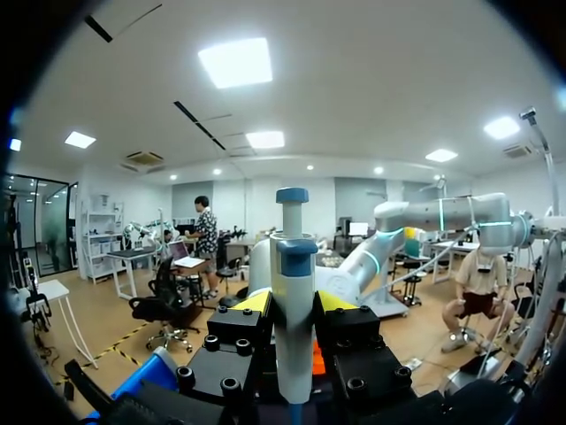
1. Check if the spot at (273, 165) is closer to camera than the spot at (389, 126). Answer in JSON.
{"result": false}
2. How far does the spot at (357, 239) lie from the point of view of this shot (m)? Roughly is fine. Answer in JSON.
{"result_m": 5.1}
3. distance camera the spot at (416, 147)
I need it in m. Roughly is fine. Answer in JSON.
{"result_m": 2.9}
4. The spot at (196, 262): more than 0.92 metres from the lens or not? Answer in JSON.
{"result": true}
